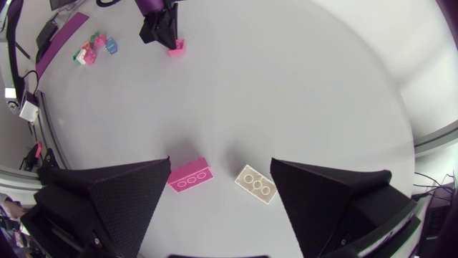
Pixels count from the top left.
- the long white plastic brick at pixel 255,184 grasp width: 3.1 centimeters
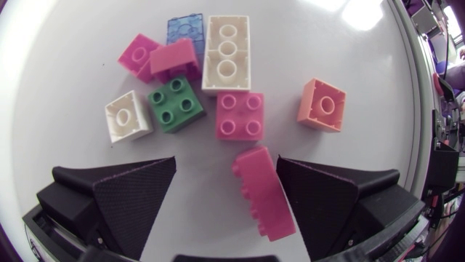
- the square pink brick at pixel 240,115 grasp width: 3.1 centimeters
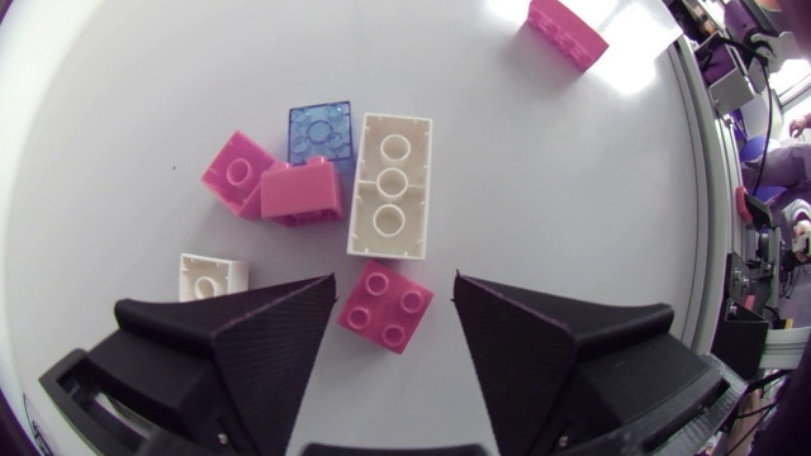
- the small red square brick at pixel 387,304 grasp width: 3.0 centimeters
